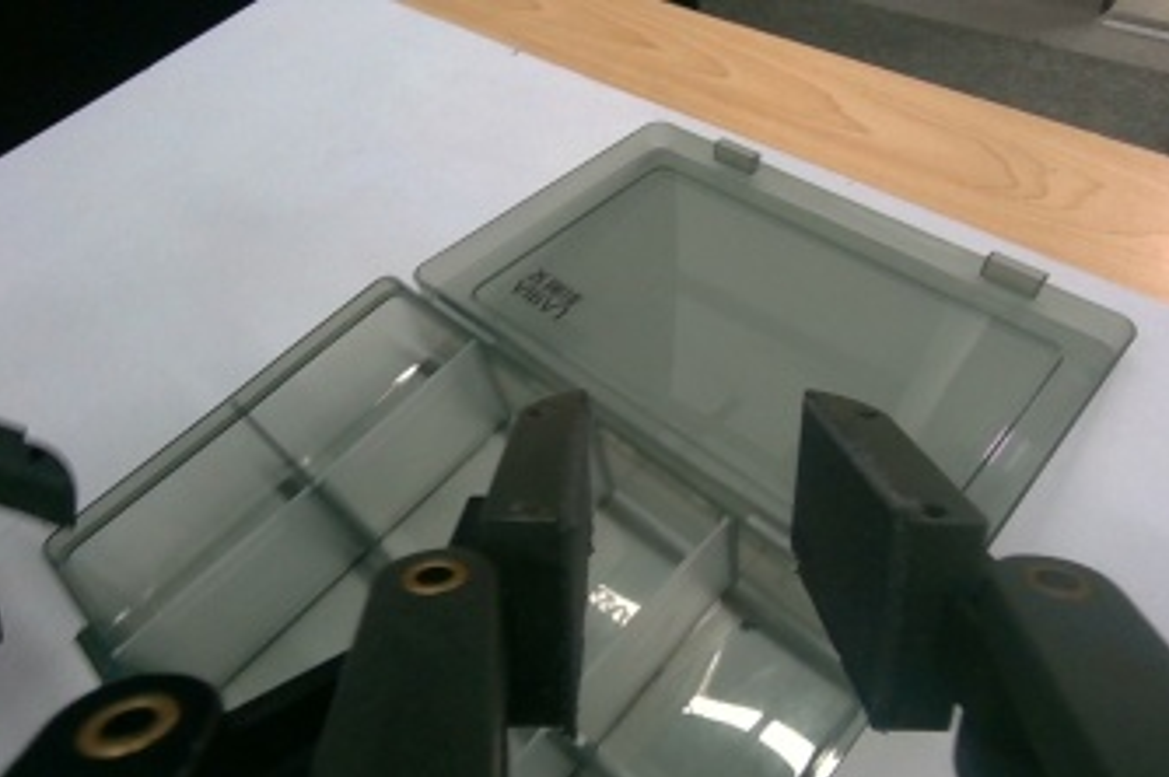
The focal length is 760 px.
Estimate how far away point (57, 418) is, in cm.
29.9
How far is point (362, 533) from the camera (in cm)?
23.1
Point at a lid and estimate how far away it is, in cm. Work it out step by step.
Pixel: (694, 285)
Edge pixels: (543, 193), (1038, 470)
Size in pixels = √((1038 - 543)² + (470 - 193)²) = 567 px
Actual size ≈ 21.0 cm
Distance from the camera = focal length × actual size / size in pixels = 760 × 21.0 / 567 = 28.1 cm
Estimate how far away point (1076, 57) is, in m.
1.304
